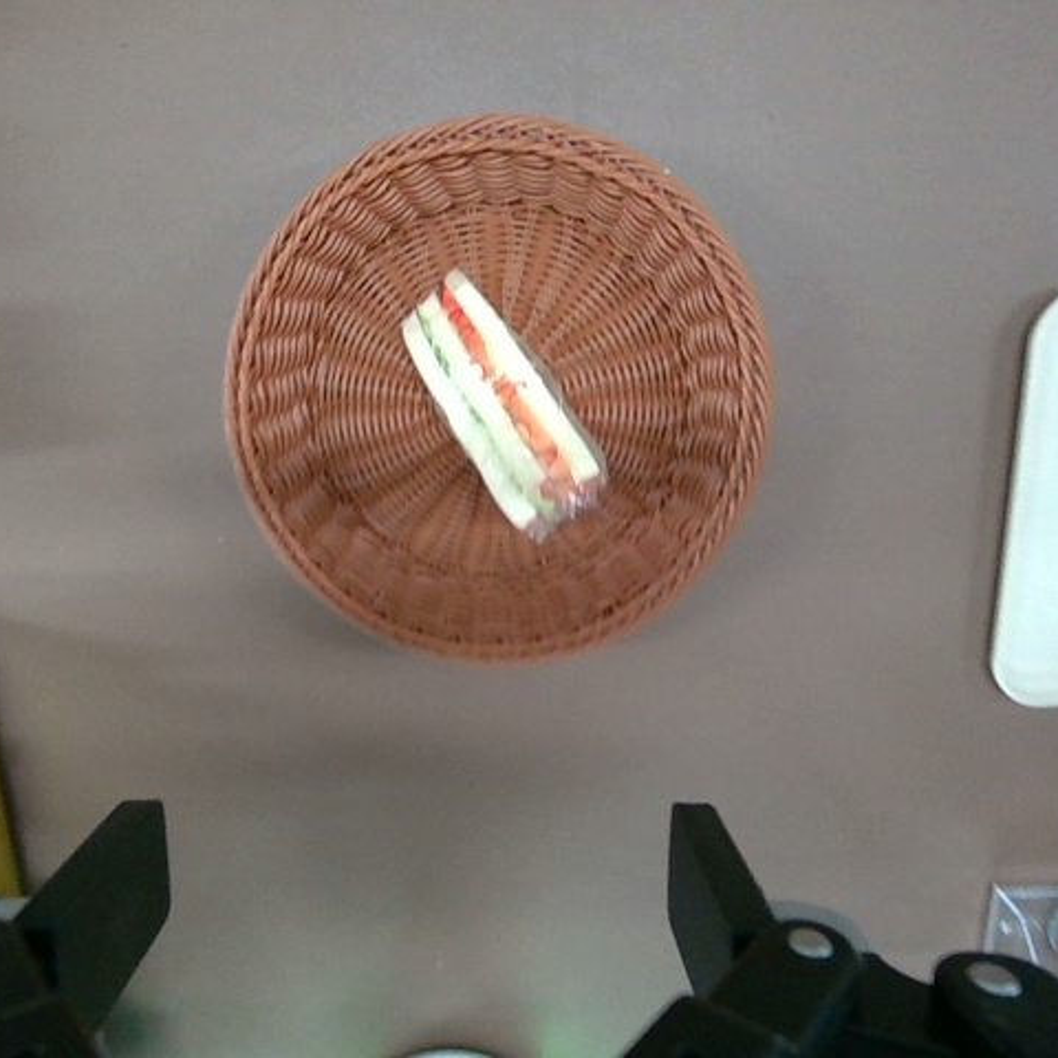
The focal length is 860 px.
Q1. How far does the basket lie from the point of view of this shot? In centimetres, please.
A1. 49.2 centimetres

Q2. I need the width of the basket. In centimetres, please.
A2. 28.9 centimetres

